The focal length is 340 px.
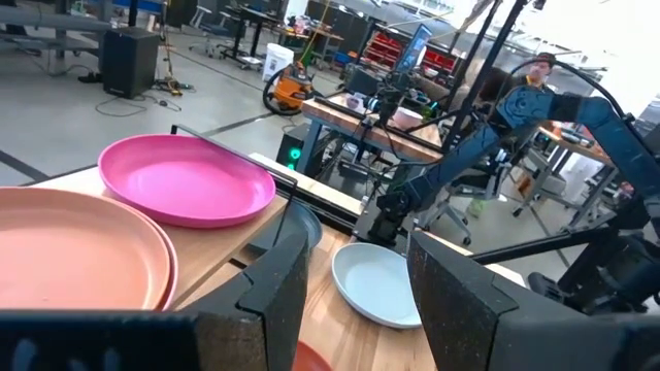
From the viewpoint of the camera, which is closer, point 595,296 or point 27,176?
point 595,296

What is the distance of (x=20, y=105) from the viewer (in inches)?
94.78

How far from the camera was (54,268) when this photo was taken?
252mm

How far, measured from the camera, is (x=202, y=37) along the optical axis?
556.6 centimetres

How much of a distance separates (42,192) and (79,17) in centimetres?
379.1

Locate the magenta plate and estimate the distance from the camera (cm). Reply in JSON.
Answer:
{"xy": [187, 180], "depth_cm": 41.2}

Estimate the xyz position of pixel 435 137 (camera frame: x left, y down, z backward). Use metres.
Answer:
(-0.568, -0.278, -1.829)

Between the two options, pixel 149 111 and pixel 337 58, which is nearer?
pixel 149 111

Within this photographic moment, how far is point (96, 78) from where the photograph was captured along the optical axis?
322.1 cm

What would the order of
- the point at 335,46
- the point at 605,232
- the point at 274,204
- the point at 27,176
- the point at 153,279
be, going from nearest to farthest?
the point at 153,279
the point at 274,204
the point at 605,232
the point at 27,176
the point at 335,46

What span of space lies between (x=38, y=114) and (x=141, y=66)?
107.1 cm

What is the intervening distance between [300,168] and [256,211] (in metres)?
1.63

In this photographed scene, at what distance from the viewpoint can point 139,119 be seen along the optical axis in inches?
113.22

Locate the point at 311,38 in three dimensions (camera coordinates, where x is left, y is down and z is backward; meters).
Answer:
(0.296, -2.208, -4.908)

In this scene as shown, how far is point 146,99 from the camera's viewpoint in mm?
3281

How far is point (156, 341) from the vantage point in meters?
0.03

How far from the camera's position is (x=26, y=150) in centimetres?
199.8

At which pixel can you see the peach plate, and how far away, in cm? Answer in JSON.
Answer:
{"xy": [72, 247], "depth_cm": 27.1}

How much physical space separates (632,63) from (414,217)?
4.64 meters
